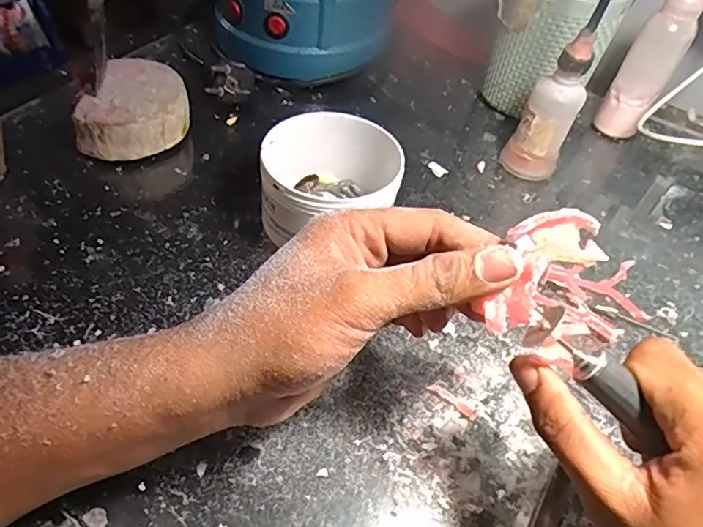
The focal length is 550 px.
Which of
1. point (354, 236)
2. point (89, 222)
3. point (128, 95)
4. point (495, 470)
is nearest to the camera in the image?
point (354, 236)

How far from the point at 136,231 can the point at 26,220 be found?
0.267 ft

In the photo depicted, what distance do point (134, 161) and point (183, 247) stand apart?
0.334 ft

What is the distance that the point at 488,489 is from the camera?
0.934ft

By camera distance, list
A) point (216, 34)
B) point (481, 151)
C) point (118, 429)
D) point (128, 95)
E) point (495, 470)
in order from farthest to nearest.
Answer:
point (216, 34), point (481, 151), point (128, 95), point (495, 470), point (118, 429)

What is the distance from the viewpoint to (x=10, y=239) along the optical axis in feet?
1.160

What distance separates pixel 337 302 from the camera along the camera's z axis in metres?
0.209

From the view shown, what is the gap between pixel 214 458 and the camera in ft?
0.895

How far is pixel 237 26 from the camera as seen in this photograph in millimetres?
502

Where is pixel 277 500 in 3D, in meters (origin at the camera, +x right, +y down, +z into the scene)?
(-0.037, 0.119, 0.264)

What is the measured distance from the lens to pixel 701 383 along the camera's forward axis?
21.1 cm

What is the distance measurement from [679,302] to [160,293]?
350 mm

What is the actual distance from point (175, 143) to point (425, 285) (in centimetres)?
29.8

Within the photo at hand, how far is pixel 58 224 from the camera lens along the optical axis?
0.373 m

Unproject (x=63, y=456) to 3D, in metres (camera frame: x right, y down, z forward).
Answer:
(-0.117, 0.078, 0.206)

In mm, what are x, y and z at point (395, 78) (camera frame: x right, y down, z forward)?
(40, -180, 555)

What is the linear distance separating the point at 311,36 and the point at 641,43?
268 mm

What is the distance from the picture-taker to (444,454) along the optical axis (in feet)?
0.964

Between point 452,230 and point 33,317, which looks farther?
point 33,317

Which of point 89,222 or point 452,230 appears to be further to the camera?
point 89,222

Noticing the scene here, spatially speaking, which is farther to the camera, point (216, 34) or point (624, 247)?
point (216, 34)

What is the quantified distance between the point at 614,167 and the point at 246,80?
1.060 ft

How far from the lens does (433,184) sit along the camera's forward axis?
0.450 meters
